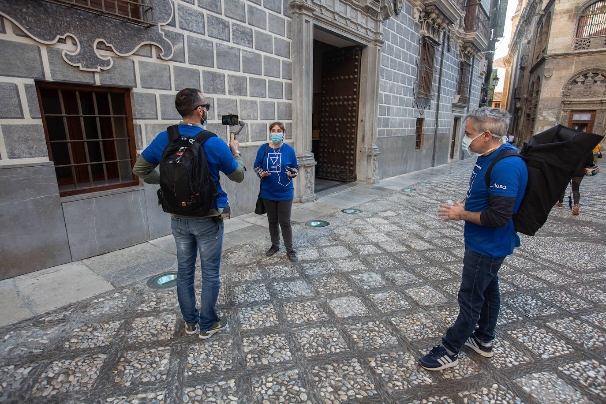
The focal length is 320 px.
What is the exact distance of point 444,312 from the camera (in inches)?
109

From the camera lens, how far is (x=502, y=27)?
20.1m

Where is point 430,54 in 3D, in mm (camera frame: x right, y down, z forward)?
(4506, -5240, 11219)

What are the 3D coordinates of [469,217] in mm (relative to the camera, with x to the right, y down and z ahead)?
(1003, 94, 1909)

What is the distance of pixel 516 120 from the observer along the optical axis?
33.5 meters

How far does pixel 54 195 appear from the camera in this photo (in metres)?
3.36

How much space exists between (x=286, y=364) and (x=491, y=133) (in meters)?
1.96

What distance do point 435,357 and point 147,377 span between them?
6.13 feet

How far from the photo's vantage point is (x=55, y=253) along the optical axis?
135 inches

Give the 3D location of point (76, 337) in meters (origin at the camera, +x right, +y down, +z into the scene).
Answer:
(-1.68, 1.01, 2.36)

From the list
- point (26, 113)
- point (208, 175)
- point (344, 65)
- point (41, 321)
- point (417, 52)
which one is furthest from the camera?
point (417, 52)

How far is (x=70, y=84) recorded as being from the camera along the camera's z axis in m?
3.44

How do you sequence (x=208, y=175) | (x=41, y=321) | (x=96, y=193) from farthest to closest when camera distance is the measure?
(x=96, y=193)
(x=41, y=321)
(x=208, y=175)

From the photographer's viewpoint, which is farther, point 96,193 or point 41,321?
point 96,193

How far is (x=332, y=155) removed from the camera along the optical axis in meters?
9.27

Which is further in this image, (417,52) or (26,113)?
(417,52)

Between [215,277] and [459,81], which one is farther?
[459,81]

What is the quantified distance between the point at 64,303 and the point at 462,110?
17.1 meters

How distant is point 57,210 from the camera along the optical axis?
134 inches

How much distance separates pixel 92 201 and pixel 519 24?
48.1 metres

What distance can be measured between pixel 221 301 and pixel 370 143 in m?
6.76

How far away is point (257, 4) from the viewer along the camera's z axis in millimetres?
5215

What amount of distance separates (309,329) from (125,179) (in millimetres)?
3240
